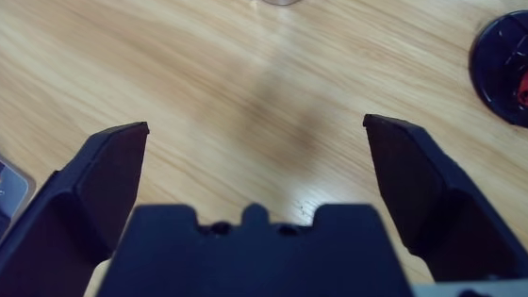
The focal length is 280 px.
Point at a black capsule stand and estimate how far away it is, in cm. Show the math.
Position in the image: (510, 69)
Edge pixels: (508, 14), (508, 122)
Size in pixels = 122 - 14 = 108 px
True size ≈ 9.9 cm
Distance = focal length × true size / size in pixels = 280 × 9.9 / 108 = 25.7 cm
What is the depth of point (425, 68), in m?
0.261
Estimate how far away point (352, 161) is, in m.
0.258
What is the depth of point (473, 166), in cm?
24.7
